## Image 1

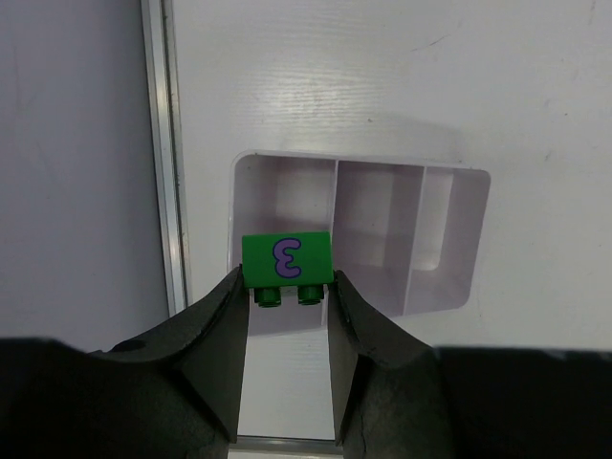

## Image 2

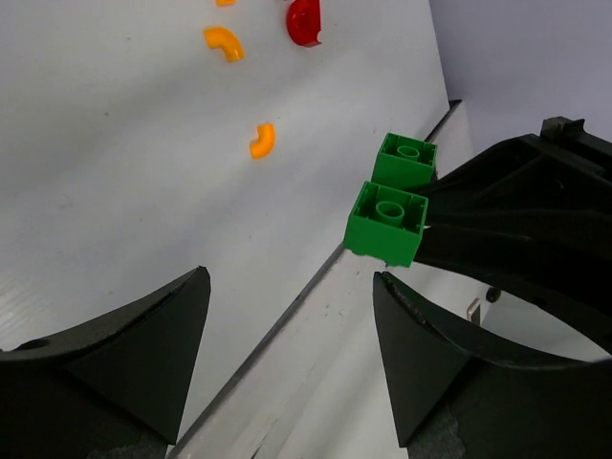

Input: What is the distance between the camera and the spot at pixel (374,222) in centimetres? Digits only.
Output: 16.1
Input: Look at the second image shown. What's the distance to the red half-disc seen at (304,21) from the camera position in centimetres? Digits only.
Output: 41.6
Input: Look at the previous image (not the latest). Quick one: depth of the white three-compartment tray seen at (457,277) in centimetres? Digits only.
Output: 26.7
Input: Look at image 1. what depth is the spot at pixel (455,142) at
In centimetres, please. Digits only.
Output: 29.0
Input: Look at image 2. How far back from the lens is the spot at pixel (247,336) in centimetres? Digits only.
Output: 41.6
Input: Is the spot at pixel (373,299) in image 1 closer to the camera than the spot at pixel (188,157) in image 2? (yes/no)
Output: yes
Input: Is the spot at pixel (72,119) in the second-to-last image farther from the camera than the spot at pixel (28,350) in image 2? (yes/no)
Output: yes
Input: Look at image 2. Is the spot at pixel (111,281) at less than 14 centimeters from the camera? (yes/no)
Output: no
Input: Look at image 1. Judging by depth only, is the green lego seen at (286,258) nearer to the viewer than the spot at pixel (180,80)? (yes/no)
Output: yes
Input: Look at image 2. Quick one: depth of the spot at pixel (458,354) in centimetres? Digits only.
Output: 7.0
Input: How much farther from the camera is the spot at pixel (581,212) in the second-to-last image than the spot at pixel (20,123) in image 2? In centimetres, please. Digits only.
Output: 4.7
